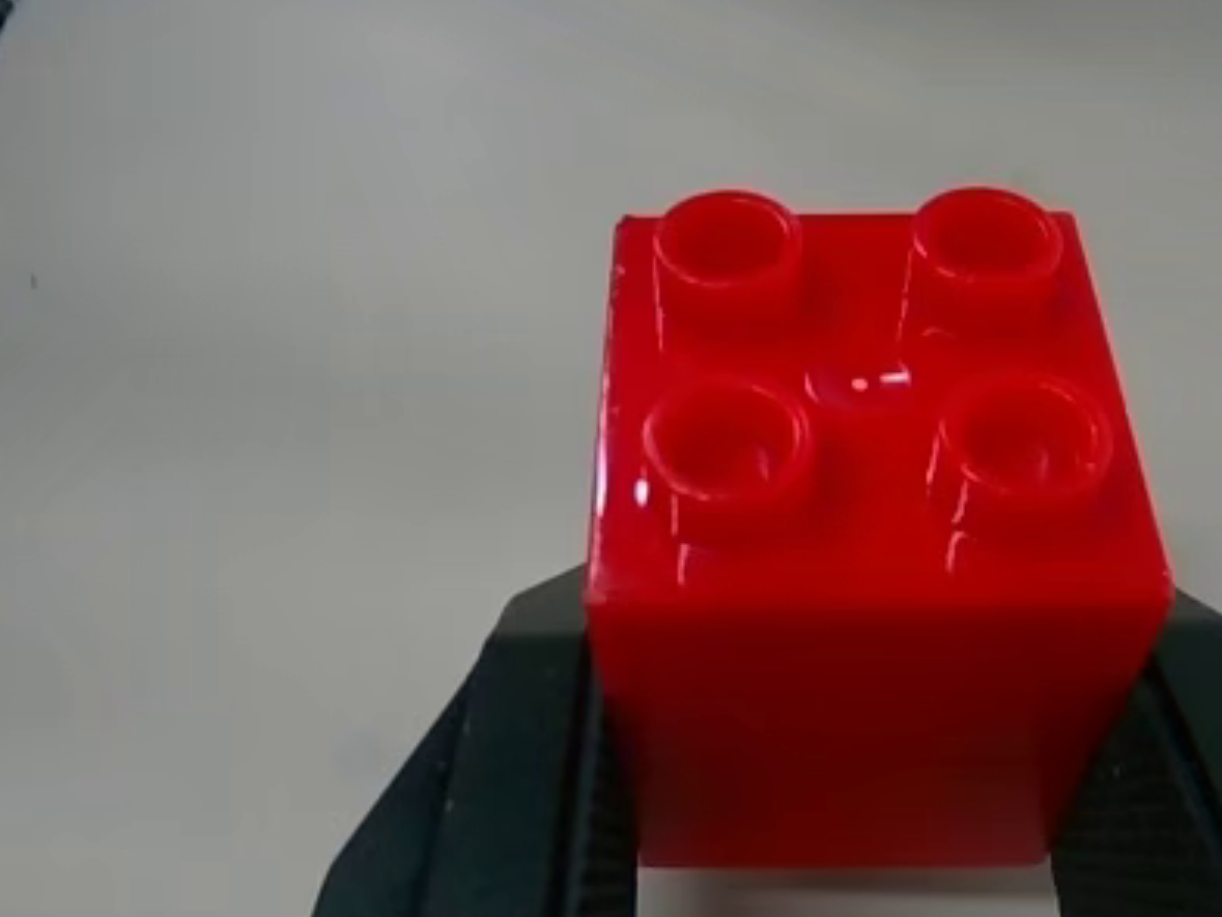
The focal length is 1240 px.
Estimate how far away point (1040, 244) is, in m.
0.081
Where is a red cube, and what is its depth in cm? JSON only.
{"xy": [884, 573], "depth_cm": 6.8}
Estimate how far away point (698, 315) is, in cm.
8.0
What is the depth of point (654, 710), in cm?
7.4
